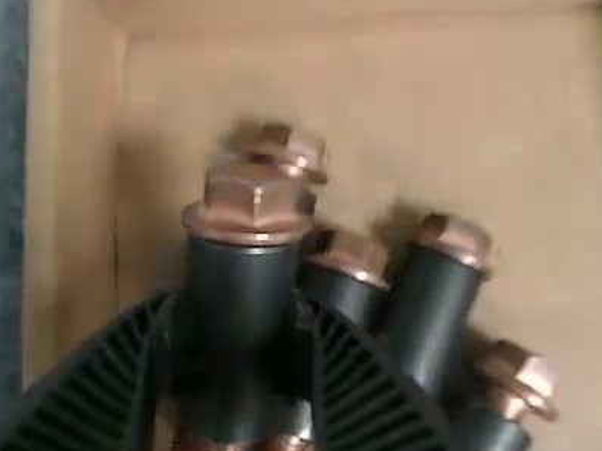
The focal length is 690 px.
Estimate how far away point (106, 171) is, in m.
0.165
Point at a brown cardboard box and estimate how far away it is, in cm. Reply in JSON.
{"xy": [523, 68], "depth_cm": 18.4}
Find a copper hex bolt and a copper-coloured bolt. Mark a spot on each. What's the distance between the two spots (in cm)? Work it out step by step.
Copper hex bolt: pixel (289, 147), depth ≈ 15.9 cm
Copper-coloured bolt: pixel (520, 378), depth ≈ 14.3 cm
Offset in the image plane ≈ 6.8 cm
Depth offset = 15.9 − 14.3 = 1.6 cm
Total distance = √(offset in the image plane² + depth offset²) = √(6.8² + 1.6²) = 7.0 cm
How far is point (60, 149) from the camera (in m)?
0.137
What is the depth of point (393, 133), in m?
0.178
